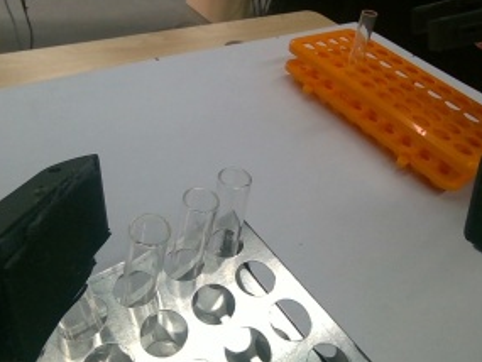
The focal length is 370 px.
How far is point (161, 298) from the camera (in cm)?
15.3
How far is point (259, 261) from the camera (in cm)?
17.7
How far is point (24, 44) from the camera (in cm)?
144.0
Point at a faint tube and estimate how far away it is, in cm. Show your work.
Position in the image: (200, 202)
Edges: (178, 231), (206, 238)
Span in the image = √((206 − 178)² + (238 − 231)²) = 29 px
Actual span ≈ 1.2 cm
Distance = focal length × actual span ÷ span in the image = 370 × 1.2 ÷ 29 = 15.3 cm
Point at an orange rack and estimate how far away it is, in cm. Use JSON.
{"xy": [421, 119], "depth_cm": 35.9}
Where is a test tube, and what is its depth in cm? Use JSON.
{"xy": [232, 176], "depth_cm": 15.9}
